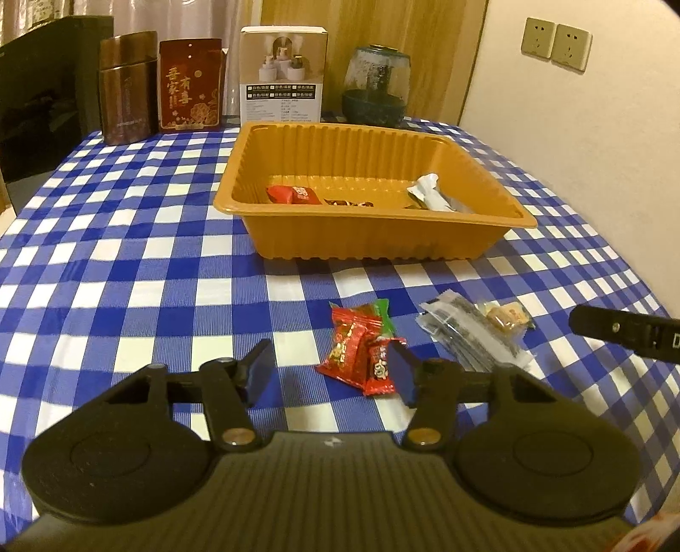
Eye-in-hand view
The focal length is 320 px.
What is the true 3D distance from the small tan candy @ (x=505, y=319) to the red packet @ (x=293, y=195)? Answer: Approximately 21.1 centimetres.
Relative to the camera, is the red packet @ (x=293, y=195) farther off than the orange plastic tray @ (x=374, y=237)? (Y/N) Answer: Y
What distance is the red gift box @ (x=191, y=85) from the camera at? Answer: It's 41.7 centimetres away.
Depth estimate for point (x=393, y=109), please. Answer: Somewhere near 52.4 centimetres.
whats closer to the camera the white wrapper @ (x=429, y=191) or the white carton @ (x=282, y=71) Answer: The white wrapper is closer.
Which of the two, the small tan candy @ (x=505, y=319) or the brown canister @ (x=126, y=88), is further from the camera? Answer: The brown canister is deeper.
